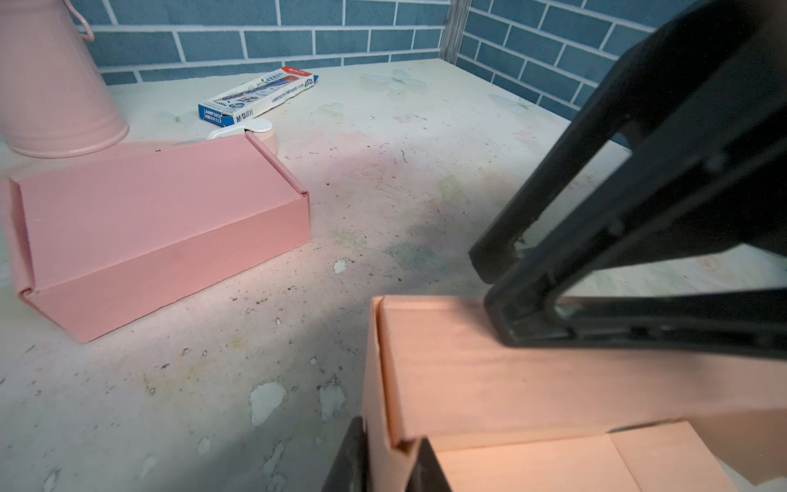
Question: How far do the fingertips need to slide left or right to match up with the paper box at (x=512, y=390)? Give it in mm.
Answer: right by 31 millimetres

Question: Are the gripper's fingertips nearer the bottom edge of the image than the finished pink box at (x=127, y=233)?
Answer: yes

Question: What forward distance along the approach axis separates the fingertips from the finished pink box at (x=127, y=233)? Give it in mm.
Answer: approximately 93 millimetres

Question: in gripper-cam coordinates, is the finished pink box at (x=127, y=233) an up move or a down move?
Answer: up

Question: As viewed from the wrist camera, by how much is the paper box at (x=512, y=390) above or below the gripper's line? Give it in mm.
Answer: up by 34 millimetres

